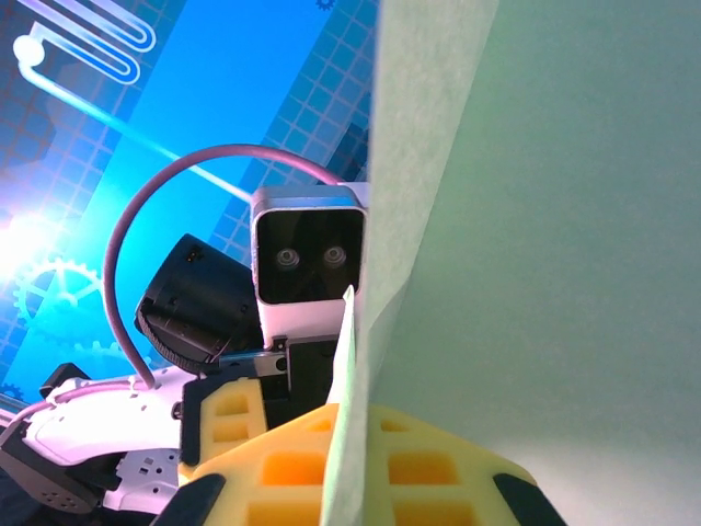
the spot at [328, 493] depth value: 2 in
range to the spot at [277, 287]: 7 in
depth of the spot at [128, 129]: 26 in
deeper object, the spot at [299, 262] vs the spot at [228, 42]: the spot at [228, 42]
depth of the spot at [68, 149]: 25 in
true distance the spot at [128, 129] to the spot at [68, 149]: 4 in
